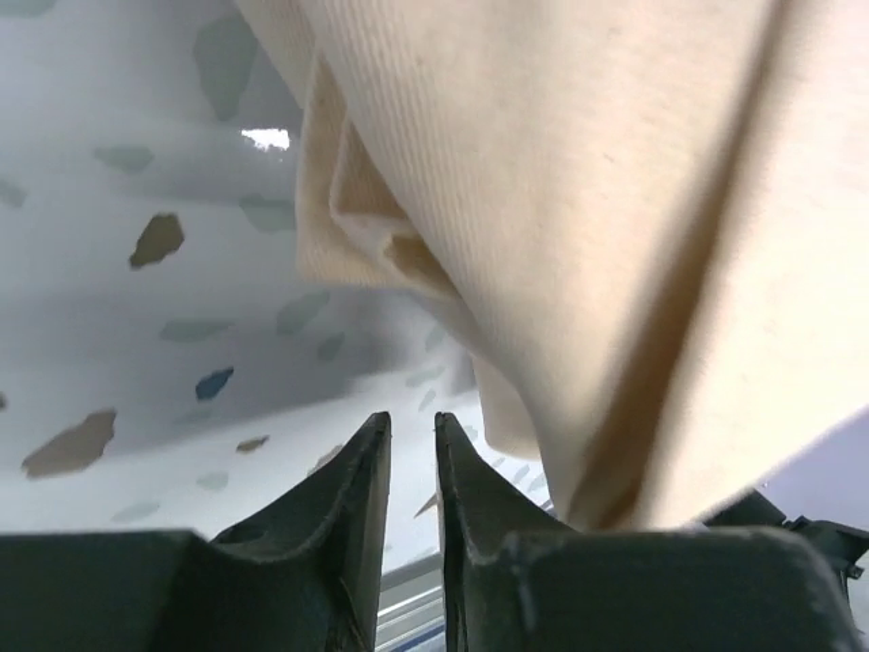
the fabric seen at x=617, y=189 left/right of gripper	right
camera depth of the fabric seen at x=617, y=189 (m)	0.078
